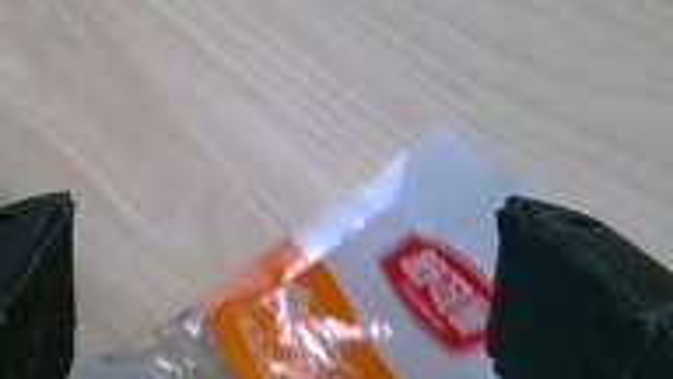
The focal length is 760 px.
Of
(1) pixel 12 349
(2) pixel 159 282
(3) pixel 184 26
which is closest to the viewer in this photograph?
(1) pixel 12 349

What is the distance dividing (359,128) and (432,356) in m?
0.09

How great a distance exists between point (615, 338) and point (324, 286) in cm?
13.9

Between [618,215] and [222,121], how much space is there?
129 mm

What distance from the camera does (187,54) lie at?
282 millimetres

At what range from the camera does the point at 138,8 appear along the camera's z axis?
0.968ft

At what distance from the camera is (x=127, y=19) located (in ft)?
0.96

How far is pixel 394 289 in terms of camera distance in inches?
8.60

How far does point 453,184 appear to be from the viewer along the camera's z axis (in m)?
0.24

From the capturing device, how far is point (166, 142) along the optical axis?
26.5 centimetres

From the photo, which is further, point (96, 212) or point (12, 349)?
point (96, 212)

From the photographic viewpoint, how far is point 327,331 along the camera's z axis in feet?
0.68

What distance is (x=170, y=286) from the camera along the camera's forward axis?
0.24 m

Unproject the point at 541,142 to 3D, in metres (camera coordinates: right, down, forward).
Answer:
(0.063, -0.015, 0.252)

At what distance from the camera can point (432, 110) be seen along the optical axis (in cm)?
26.1

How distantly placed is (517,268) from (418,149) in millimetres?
156

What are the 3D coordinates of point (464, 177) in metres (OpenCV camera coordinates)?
(0.038, -0.004, 0.244)

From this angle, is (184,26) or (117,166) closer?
(117,166)

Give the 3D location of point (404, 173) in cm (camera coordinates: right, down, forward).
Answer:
(2.0, -0.5, 24.7)

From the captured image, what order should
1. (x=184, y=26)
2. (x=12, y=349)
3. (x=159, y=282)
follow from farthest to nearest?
(x=184, y=26) > (x=159, y=282) > (x=12, y=349)

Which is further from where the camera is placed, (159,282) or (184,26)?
(184,26)

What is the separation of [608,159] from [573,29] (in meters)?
0.05

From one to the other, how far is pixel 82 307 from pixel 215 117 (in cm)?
8.0
